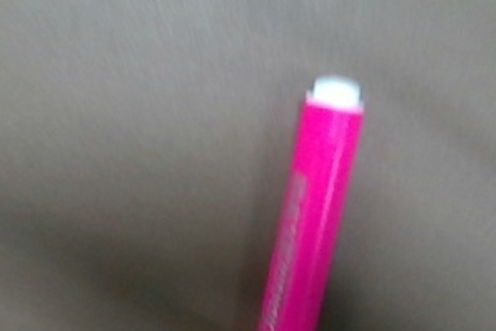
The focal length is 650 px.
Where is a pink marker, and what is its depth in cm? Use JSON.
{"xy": [329, 126], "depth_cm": 14.8}
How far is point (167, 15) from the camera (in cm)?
15.8
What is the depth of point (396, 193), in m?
0.167
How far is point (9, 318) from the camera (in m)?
0.177
